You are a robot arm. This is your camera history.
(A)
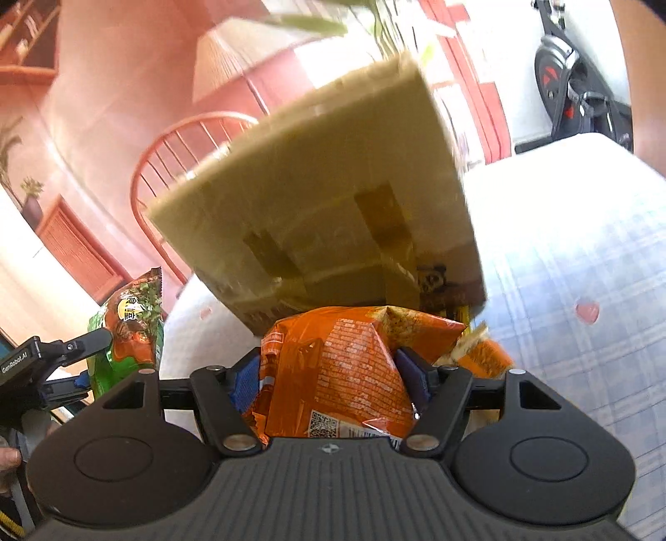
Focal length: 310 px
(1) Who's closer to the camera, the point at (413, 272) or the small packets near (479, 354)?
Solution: the small packets near (479, 354)
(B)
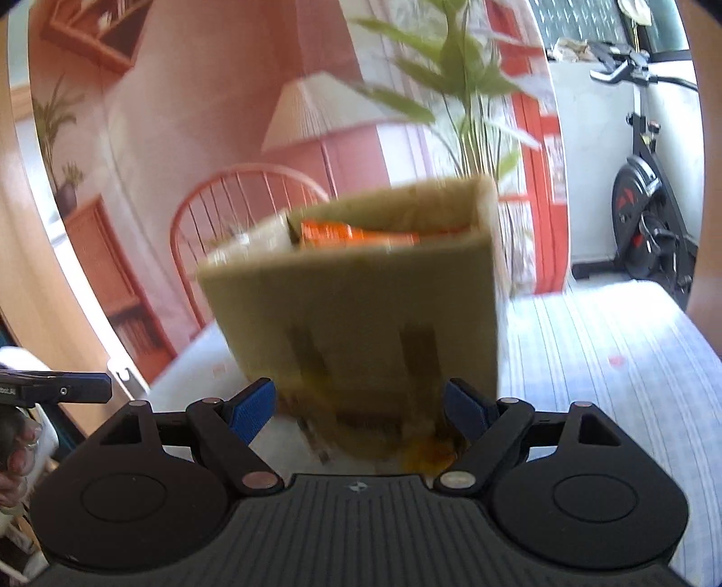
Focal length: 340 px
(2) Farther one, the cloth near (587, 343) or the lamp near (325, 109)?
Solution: the lamp
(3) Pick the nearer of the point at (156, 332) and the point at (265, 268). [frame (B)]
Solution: the point at (265, 268)
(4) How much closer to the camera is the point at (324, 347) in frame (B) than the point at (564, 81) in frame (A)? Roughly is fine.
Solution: 44 centimetres
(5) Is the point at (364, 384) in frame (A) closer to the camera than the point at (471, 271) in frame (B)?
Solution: yes
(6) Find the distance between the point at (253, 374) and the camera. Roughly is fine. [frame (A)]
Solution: 10 centimetres
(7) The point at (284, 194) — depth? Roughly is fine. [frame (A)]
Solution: 22 centimetres
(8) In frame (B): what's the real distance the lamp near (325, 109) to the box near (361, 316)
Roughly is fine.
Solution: 46 centimetres
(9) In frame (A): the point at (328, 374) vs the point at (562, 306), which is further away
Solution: the point at (562, 306)
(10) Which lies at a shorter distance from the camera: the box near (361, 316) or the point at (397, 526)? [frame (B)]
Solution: the point at (397, 526)
